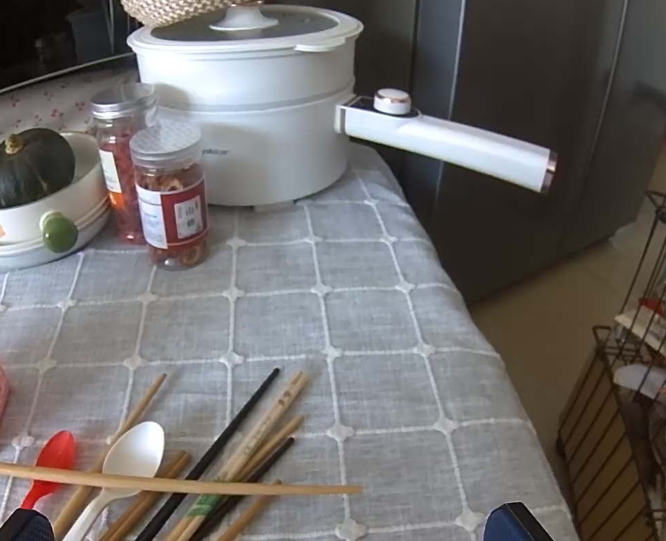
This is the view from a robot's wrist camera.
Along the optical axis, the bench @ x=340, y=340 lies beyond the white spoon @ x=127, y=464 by 11.1cm.
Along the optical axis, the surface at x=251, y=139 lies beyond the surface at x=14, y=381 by 13.6cm.
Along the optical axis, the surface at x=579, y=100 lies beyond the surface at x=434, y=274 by 30.1cm.
